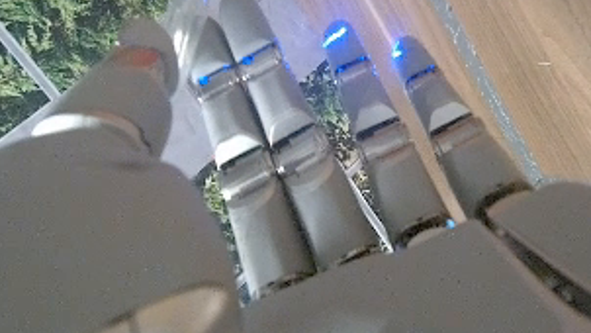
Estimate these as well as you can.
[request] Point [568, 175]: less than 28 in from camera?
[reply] Yes.
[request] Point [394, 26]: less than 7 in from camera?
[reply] No.
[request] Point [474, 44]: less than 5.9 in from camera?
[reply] No.
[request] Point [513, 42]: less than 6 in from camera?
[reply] No.
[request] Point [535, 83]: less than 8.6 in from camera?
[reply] No.
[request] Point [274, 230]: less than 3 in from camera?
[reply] No.
